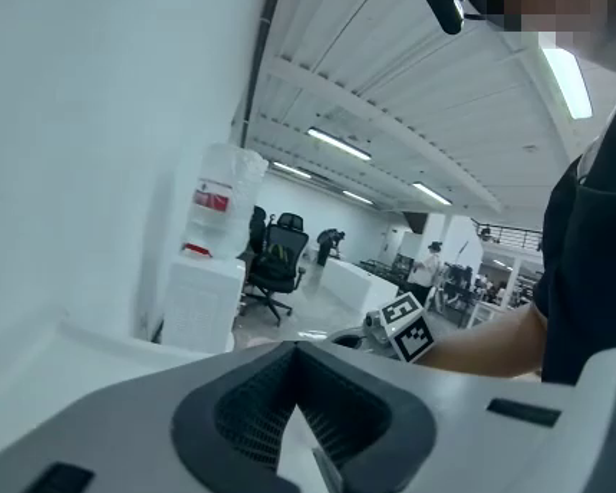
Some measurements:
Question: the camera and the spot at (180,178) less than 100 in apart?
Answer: yes

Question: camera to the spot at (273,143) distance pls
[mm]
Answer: 5091 mm

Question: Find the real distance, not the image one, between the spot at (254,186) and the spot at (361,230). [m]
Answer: 4.777 m

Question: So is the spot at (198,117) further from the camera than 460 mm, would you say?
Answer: yes

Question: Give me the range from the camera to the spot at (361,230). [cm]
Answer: 536.3 cm

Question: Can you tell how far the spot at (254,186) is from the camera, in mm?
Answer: 845 mm

